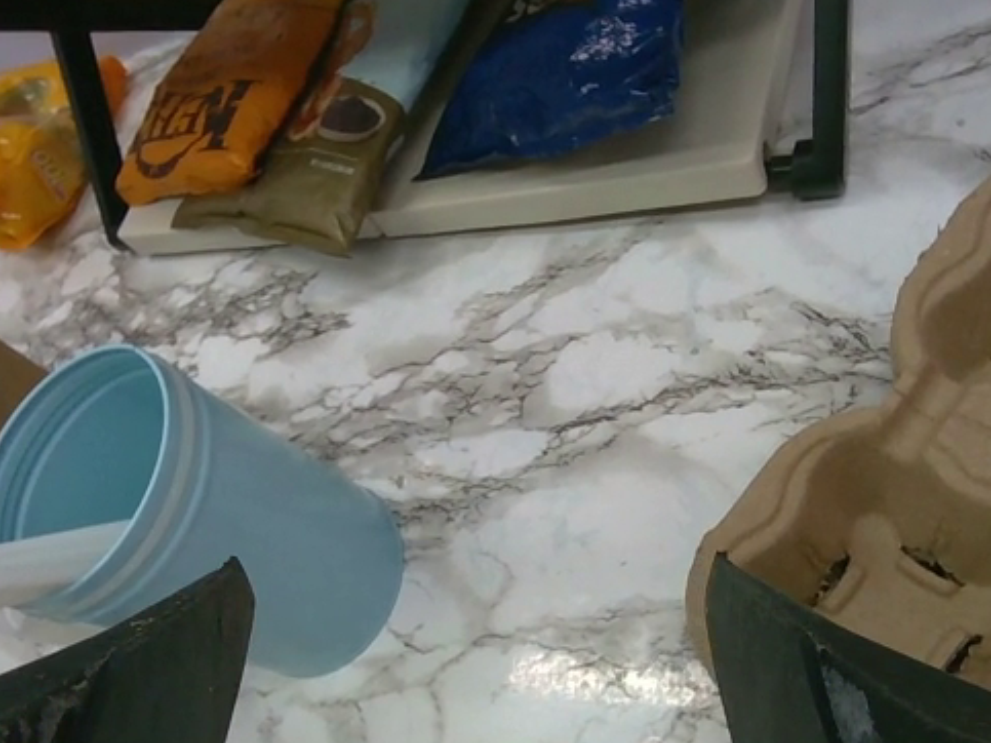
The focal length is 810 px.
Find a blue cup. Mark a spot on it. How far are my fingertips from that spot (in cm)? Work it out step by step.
Where the fingertips would meet: pixel (475, 585), depth ≈ 14.9 cm
Blue cup: pixel (117, 438), depth ≈ 35.5 cm
Ahead = object depth - fingertip depth = 35.5 - 14.9 = 20.6 cm
Right of the fingertips ≈ -16.7 cm
Down from the fingertips ≈ -3.7 cm
Total distance = sqrt(ahead^2 + right^2 + down^2) = sqrt(20.6^2 + (-16.7)^2 + (-3.7)^2) = 26.8 cm
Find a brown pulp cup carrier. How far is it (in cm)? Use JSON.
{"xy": [946, 520], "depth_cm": 24.8}
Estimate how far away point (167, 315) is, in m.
0.575
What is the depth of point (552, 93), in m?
0.366
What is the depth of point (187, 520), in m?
0.289
